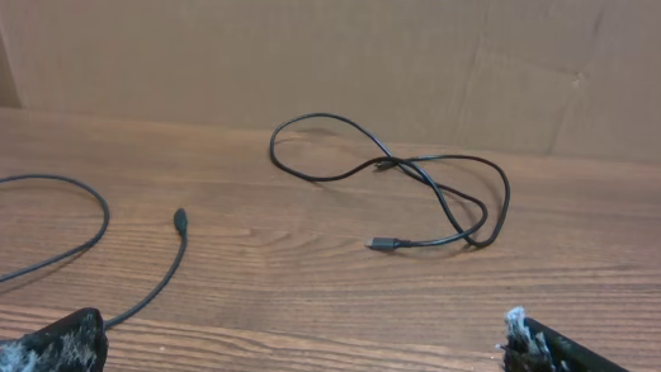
The brown cardboard wall seen at 284,36 lies at roughly 22 in from the camera.
The spot at 131,109 lies at roughly 24 in from the camera.
The spot at 354,197 lies at roughly 19 in from the camera.
The spot at 458,358 lies at roughly 12 in from the camera.
The spot at 190,215 lies at roughly 16 in from the camera.
The spot at 189,244 lies at roughly 15 in from the camera.
Looking through the camera, the spot at 642,354 is about 12 in away.
